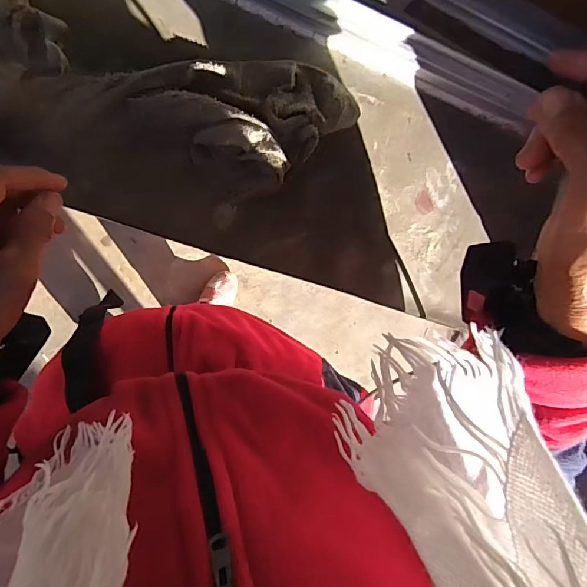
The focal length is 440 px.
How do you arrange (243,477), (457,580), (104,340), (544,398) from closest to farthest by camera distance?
(457,580) → (243,477) → (544,398) → (104,340)

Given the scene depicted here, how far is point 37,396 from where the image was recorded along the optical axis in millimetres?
457

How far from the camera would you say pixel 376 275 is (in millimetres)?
433

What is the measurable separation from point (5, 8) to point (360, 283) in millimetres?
346

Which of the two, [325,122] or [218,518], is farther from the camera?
[325,122]

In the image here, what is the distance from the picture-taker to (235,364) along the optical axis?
17.09 inches

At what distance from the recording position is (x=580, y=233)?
0.228m

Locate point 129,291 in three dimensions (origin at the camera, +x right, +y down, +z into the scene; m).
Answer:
(-0.499, -0.005, 1.306)

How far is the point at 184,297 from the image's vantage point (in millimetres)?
1323

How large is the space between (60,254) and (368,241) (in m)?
1.082

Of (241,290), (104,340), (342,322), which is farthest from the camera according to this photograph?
(342,322)

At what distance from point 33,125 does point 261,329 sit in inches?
12.15

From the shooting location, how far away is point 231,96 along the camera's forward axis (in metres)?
0.362

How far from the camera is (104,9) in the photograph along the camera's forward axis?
33.6cm

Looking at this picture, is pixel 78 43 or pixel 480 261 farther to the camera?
pixel 78 43

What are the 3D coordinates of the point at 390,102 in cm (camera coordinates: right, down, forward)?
(8.4, -16.8, 40.1)

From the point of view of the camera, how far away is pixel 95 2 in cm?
33.4

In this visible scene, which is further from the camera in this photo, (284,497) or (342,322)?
(342,322)

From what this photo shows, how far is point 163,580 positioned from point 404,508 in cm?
9.9

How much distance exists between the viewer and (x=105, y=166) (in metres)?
0.347

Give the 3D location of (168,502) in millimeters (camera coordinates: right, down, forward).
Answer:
(-59, 99, 201)

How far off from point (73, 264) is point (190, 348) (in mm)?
974

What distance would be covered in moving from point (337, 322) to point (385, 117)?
1152 millimetres
